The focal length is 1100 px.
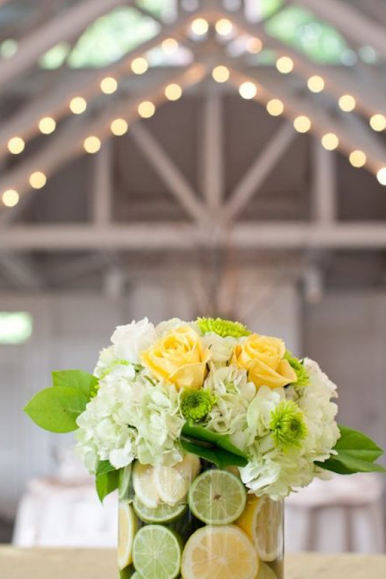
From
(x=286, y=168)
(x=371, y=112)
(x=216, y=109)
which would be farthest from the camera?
(x=286, y=168)

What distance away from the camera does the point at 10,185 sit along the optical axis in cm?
851

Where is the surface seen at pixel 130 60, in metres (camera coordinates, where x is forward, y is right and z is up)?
(7.81, -0.44, 1.62)

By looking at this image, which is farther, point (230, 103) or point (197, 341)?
point (230, 103)

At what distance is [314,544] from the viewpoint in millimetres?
4210

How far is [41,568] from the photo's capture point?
70.4 inches

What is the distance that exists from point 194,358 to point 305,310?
11916mm

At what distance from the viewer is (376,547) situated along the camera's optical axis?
14.1ft

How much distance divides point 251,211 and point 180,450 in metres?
10.6

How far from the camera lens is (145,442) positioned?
1245mm

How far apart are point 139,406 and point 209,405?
81 millimetres

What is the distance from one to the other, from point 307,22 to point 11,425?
5.66 meters

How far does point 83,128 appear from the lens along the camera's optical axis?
31.4 feet

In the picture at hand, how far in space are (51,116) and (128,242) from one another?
2055 millimetres

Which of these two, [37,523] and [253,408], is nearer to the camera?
[253,408]

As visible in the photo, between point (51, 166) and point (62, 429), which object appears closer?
point (62, 429)

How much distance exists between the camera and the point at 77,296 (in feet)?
43.0

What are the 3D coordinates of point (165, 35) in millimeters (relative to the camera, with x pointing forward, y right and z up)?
(7818, -195, 1794)

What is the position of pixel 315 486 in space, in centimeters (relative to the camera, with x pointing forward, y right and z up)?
(425, 47, -76)

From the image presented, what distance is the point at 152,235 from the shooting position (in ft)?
31.4

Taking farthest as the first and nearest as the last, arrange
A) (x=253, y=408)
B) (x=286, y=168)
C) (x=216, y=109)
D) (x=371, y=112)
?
(x=286, y=168) → (x=216, y=109) → (x=371, y=112) → (x=253, y=408)

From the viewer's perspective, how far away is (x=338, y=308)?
1313 centimetres

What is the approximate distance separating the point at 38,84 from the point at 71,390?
987 centimetres
